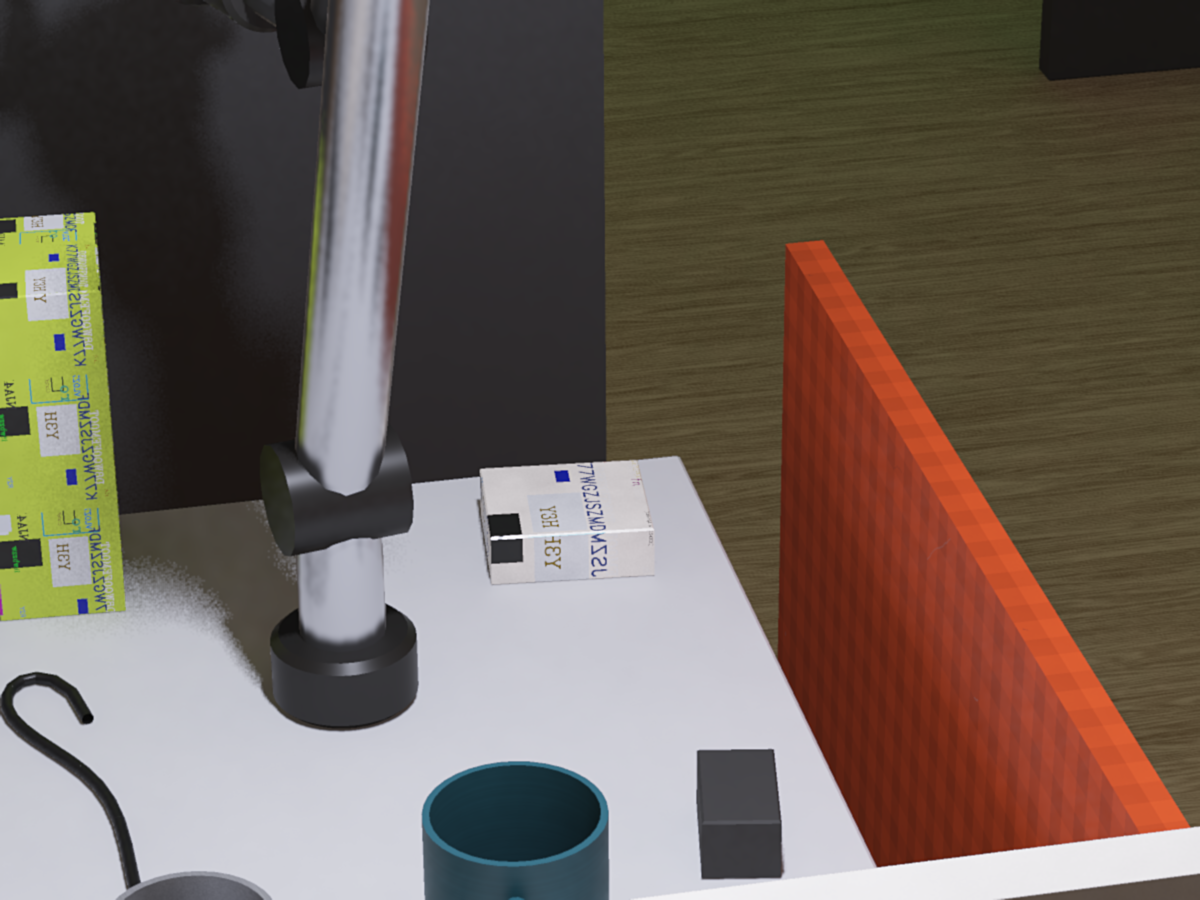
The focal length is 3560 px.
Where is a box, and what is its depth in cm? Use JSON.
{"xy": [566, 522], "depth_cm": 175.1}
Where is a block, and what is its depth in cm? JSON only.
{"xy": [738, 813], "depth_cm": 152.2}
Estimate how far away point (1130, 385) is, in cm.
357.1
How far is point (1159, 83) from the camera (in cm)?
426.4
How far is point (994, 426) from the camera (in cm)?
349.6
